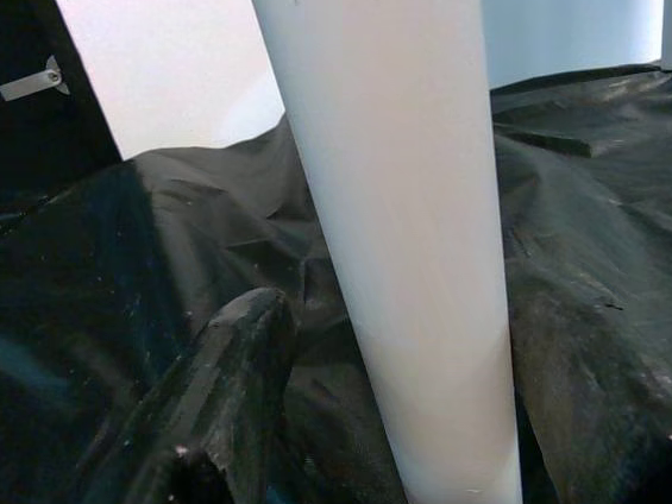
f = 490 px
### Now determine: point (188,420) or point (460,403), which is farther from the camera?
That's point (460,403).

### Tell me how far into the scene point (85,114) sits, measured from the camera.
Somewhere near 76.8 centimeters.

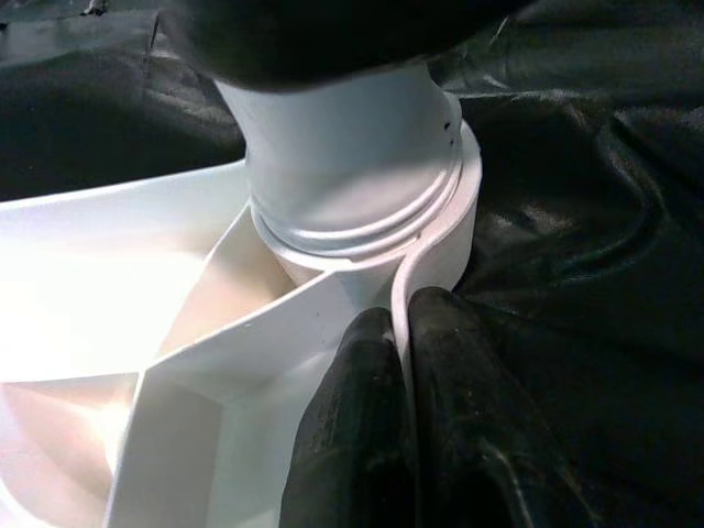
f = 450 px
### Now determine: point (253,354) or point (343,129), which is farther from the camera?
That's point (253,354).

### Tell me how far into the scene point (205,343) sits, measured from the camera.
Somewhere near 11.3 centimeters.

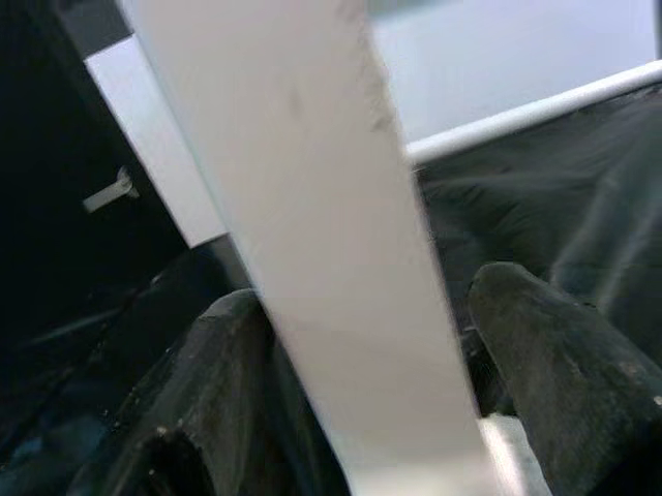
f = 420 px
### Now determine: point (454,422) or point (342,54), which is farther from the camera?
That's point (454,422).

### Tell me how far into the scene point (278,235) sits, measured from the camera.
Somewhere near 7.4 centimeters.

